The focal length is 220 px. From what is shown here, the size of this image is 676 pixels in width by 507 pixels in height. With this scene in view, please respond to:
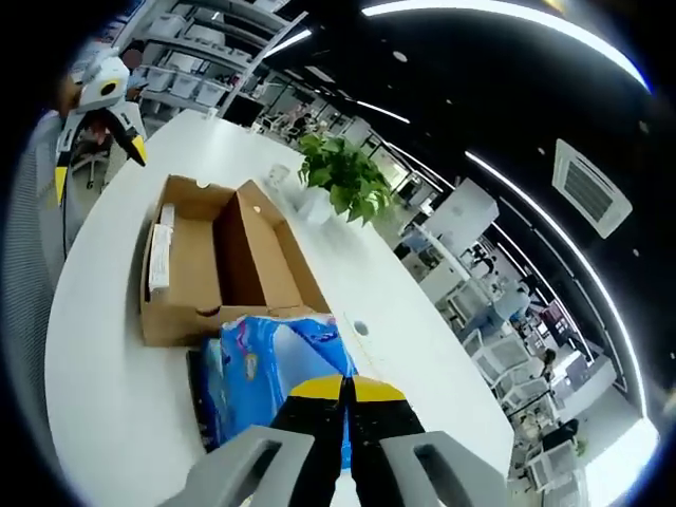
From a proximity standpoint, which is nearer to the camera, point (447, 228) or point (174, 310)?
point (174, 310)

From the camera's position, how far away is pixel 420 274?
404.7 centimetres

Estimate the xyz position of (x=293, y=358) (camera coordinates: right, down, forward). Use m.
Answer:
(-0.032, 0.051, 0.120)

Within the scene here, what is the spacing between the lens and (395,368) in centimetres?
46.8

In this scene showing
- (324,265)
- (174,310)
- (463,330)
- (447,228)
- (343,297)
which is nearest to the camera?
(174,310)

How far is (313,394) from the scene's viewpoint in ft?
0.268

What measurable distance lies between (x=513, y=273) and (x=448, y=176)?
324.5 centimetres

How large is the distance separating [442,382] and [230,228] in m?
0.650

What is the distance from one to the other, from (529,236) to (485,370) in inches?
175.14

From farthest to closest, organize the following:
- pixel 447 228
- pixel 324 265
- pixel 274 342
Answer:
1. pixel 447 228
2. pixel 324 265
3. pixel 274 342

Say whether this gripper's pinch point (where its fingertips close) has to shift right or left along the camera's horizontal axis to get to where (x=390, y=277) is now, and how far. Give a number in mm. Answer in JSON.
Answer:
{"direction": "right", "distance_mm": 154}

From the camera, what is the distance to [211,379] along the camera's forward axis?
0.593ft

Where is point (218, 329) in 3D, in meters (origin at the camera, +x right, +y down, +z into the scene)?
(-0.153, 0.068, 0.224)

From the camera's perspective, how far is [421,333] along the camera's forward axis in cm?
68.2

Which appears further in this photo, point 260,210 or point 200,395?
point 260,210

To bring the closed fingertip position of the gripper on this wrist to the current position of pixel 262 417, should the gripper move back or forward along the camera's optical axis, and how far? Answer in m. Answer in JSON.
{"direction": "back", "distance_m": 0.031}

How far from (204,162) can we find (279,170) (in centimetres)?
28.5

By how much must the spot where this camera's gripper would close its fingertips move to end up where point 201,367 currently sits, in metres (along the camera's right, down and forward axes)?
(-0.180, 0.055, 0.072)

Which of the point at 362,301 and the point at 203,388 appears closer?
the point at 203,388

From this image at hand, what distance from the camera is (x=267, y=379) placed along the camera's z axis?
10.7 centimetres

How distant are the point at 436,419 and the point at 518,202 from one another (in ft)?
16.818

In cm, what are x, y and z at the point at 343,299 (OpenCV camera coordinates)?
(-1.0, 6.9, 54.0)

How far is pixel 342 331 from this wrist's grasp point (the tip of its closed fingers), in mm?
334

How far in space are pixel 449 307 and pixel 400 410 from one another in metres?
3.350

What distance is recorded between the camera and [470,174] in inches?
179.21

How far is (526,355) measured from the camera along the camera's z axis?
1.509 metres

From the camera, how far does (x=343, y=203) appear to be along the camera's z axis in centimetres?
67.1
